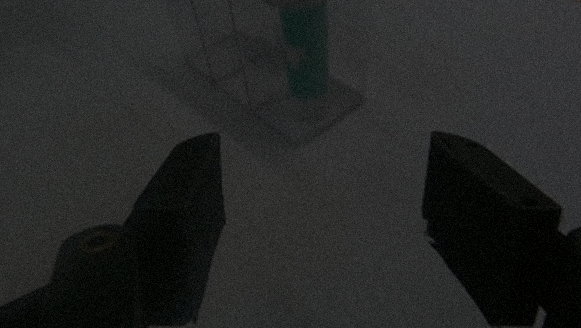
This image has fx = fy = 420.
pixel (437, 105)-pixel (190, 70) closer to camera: pixel (437, 105)
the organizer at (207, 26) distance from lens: 9 inches
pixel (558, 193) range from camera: 8 inches
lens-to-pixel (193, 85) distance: 11 inches
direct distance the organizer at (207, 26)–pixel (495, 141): 7 inches
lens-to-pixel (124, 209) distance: 9 inches
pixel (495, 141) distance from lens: 9 inches
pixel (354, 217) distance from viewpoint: 8 inches
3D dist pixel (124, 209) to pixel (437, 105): 7 inches
